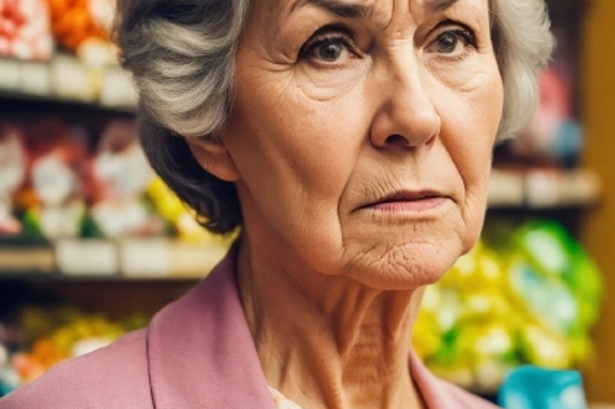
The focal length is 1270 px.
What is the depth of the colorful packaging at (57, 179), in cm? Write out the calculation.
Endpoints: (55, 121), (52, 239)
Actual size: about 21.1 cm
Size in pixels = sqrt((55 - 52)^2 + (239 - 121)^2) = 118 px
Depth = focal length * actual size / size in pixels = 1270 * 21.1 / 118 = 227.1 cm
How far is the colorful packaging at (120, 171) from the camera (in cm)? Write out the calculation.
Endpoints: (111, 121), (133, 236)
Actual size: about 21.9 cm
Size in pixels = sqrt((133 - 111)^2 + (236 - 121)^2) = 117 px
Depth = focal length * actual size / size in pixels = 1270 * 21.9 / 117 = 237.7 cm
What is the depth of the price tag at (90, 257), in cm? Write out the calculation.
Endpoints: (55, 257), (117, 257)
Actual size: about 10.9 cm
Size in pixels = 117 - 55 = 62 px
Depth = focal length * actual size / size in pixels = 1270 * 10.9 / 62 = 223.3 cm
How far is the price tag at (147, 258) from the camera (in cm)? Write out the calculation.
Endpoints: (118, 258), (171, 258)
Actual size: about 9.6 cm
Size in pixels = 171 - 118 = 53 px
Depth = focal length * actual size / size in pixels = 1270 * 9.6 / 53 = 230.0 cm
